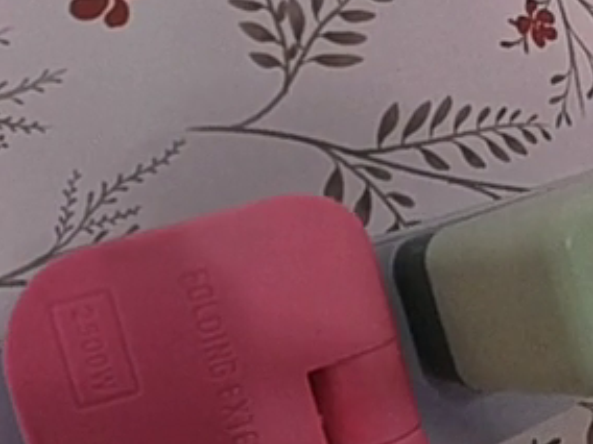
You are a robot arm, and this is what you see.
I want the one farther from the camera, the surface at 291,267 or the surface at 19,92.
It's the surface at 19,92.

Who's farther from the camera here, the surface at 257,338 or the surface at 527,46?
the surface at 527,46

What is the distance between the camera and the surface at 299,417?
About 93 mm.

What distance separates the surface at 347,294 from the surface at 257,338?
It comes to 14 mm.

